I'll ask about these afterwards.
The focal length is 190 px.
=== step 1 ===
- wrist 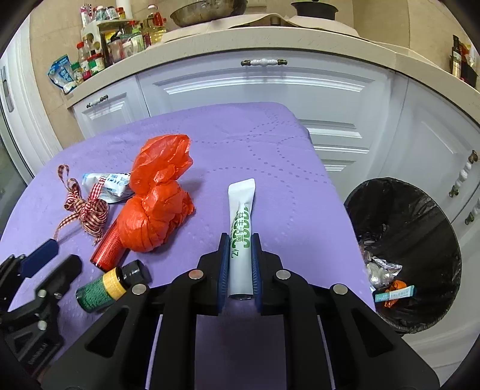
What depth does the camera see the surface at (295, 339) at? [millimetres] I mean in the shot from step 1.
44 mm.
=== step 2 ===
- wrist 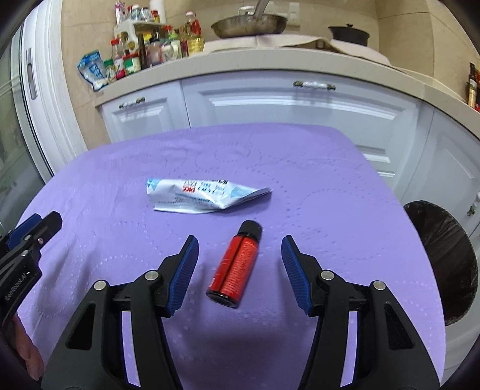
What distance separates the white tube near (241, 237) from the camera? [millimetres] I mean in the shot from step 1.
117 mm.
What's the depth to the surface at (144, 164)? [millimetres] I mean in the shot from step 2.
289 mm.
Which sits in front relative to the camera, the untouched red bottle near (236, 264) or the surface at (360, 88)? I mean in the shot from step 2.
The untouched red bottle near (236, 264).
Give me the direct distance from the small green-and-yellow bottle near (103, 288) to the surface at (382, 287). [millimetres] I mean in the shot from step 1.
435 mm.
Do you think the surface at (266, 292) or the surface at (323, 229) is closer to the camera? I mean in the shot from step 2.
The surface at (266, 292).
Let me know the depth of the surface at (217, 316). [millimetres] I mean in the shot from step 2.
112 mm.
